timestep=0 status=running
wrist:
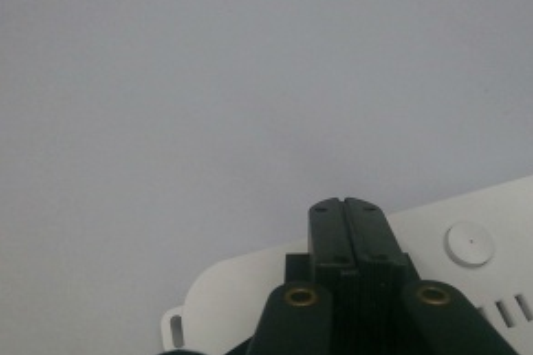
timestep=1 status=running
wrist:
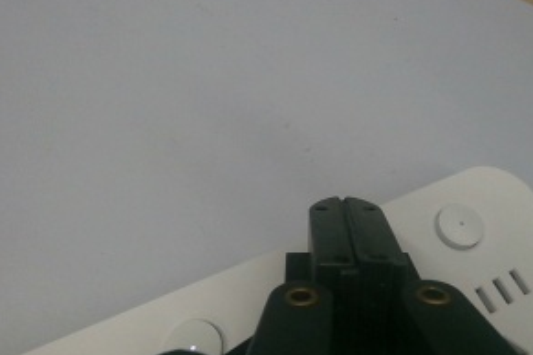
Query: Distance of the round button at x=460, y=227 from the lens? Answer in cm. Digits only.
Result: 12.0
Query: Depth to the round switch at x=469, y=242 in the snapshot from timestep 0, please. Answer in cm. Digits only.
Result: 11.9
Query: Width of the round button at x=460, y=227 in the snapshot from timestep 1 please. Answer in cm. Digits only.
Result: 1.5
